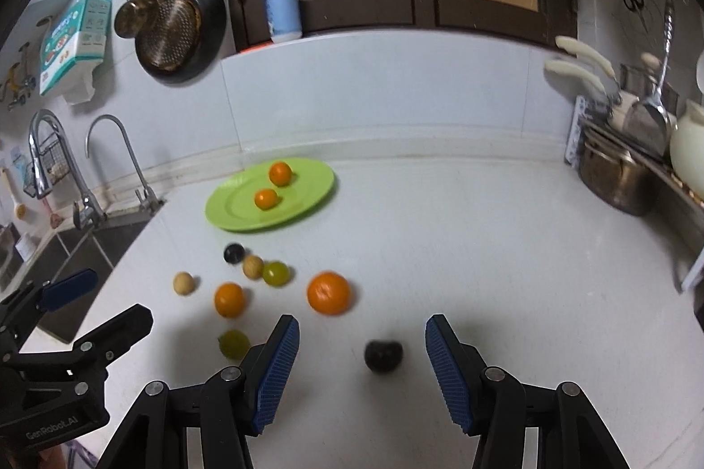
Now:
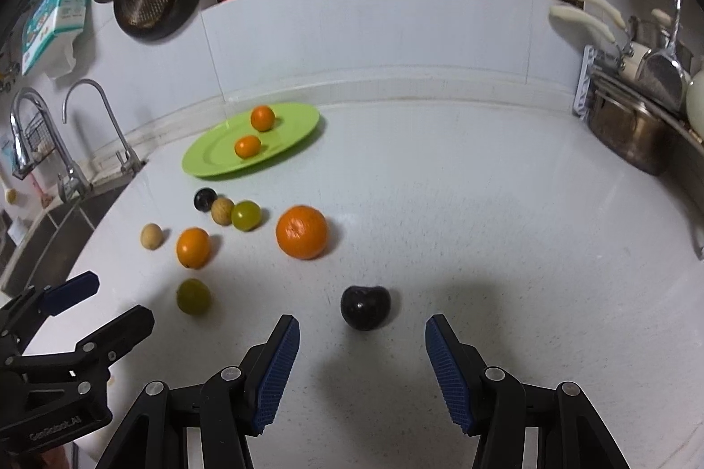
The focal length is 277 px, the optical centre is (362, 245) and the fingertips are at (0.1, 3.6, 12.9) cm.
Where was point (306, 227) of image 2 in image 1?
[333, 290]
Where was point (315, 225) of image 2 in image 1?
[340, 289]
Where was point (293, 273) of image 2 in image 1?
[320, 326]
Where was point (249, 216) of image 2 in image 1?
[280, 275]
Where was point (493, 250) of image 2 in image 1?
[491, 297]
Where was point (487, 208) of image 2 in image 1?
[483, 265]
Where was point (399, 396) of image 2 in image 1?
[409, 422]
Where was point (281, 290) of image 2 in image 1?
[310, 341]
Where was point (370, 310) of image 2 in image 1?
[387, 359]
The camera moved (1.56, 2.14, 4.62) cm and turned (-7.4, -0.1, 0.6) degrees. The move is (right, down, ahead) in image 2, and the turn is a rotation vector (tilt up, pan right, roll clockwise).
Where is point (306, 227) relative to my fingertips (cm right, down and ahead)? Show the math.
In image 1: (333, 290)
Lens distortion: small
With the camera's turn undone = (333, 290) rotated by (7.4, 0.1, -0.6) degrees = (334, 254)
Disparity in x = 334 - 306 = 28 px
Pixels from centre = 334 - 362 = -28 px
Depth = (focal length * move right - pixels from centre * move ahead) / disparity = (277 * 1.56 - (-28) * 4.62) / 28 = (432.12 - (-129.36)) / 28 = 561.48 / 28 = 20.1 cm
Right of the camera = (x - centre x) * depth / focal length = (306 - 362) * 20.1 / 277 = -4.1 cm
Down from the camera = (y - centre y) * depth / focal length = (227 - 245) * 20.1 / 277 = -1.3 cm
Offset = (right, down, depth) - fingertips = (-4.1, -1.3, 20.1) - (0.1, 3.6, 12.9) = (-4.2, -4.9, 7.2) cm
Between the fingers? no
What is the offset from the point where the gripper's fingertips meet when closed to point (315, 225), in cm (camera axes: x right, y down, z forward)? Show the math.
In image 1: (340, 289)
Lens distortion: small
With the camera's turn undone = (340, 289) rotated by (7.4, 0.1, -0.6) degrees = (341, 253)
Disparity in y = 253 - 225 = 28 px
Pixels from centre = 253 - 245 = 8 px
Depth = (focal length * move down - pixels from centre * move ahead) / disparity = (277 * 2.14 - 8 * 4.62) / 28 = (592.78 - 36.96) / 28 = 555.82 / 28 = 19.9 cm
Right of the camera = (x - centre x) * depth / focal length = (315 - 362) * 19.9 / 277 = -3.4 cm
Down from the camera = (y - centre y) * depth / focal length = (225 - 245) * 19.9 / 277 = -1.4 cm
Offset = (right, down, depth) - fingertips = (-3.4, -1.4, 19.9) - (0.1, 3.6, 12.9) = (-3.5, -5.0, 7.0) cm
Between the fingers? no
